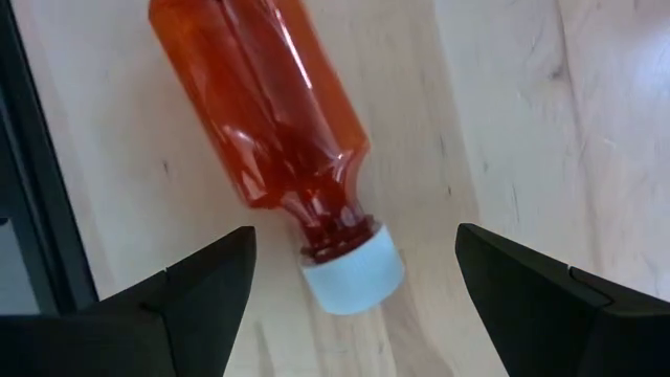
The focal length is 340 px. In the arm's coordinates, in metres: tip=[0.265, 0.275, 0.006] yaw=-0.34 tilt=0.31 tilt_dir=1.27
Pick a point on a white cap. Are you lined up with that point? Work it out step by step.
White cap: at (357, 279)
Spot straight below the gripper: (366, 244)
Offset right in the picture ≈ -0.003 m
Offset up in the picture ≈ -0.010 m
Picture right, in the arm's axes = (cos(yaw), sin(yaw)) = (cos(-0.34), sin(-0.34)) = (0.943, -0.333)
Picture up, in the arm's axes = (-sin(yaw), cos(yaw)) = (0.333, 0.943)
Move = offset right × picture right + offset up × picture up = -0.003 × (0.943, -0.333) + (-0.010) × (0.333, 0.943) = (-0.006, -0.008) m
New position = tip + move = (0.265, 0.275) + (-0.006, -0.008) = (0.259, 0.267) m
Distance to move = √((-0.006)² + (-0.008)²) = 0.010 m
Lined up (within 0.02 m)? 0.010 < 0.02, so yes
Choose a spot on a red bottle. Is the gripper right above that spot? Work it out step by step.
Red bottle: at (241, 43)
Spot straight below the gripper: (366, 244)
Offset right in the picture ≈ -0.035 m
Offset up in the picture ≈ 0.057 m
Picture right, in the arm's axes = (cos(yaw), sin(yaw)) = (cos(-0.34), sin(-0.34)) = (0.943, -0.333)
Picture up, in the arm's axes = (-sin(yaw), cos(yaw)) = (0.333, 0.943)
Move = offset right × picture right + offset up × picture up = -0.035 × (0.943, -0.333) + 0.057 × (0.333, 0.943) = (-0.014, 0.065) m
New position = tip + move = (0.265, 0.275) + (-0.014, 0.065) = (0.251, 0.340) m
Distance to move = √((-0.014)² + 0.065²) = 0.066 m
Lined up (within 0.02 m)? 0.066 ≥ 0.02, so no
